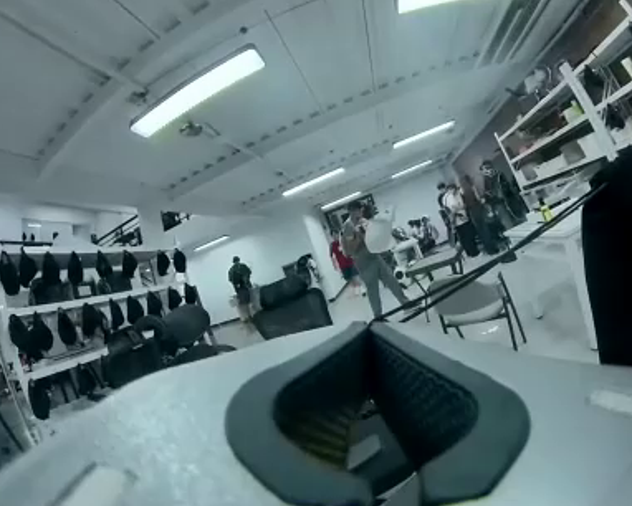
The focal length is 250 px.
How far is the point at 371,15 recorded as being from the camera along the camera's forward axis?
1449mm

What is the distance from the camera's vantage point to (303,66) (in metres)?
1.96

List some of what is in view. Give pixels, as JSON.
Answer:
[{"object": "cord", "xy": [493, 260]}]

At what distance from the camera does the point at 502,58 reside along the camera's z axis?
193.4 centimetres

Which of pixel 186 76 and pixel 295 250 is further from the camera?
pixel 295 250

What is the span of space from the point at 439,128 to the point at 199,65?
3.59m

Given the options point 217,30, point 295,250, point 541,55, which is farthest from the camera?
point 295,250

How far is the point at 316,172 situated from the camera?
4.21 metres

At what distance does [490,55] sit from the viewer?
2.00m

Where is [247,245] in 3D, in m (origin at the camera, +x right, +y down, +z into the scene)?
(-1.270, -0.118, 4.678)

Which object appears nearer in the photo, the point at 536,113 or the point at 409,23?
the point at 409,23

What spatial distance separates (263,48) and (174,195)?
8.892 feet

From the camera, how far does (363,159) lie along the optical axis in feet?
13.05

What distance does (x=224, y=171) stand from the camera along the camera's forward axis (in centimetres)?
331.9

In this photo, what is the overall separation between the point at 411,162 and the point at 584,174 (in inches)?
107.35

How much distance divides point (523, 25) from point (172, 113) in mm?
3511

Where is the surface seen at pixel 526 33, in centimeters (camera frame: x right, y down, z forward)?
(225.7, -233.5, 143.8)

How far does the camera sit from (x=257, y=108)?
2.44 meters
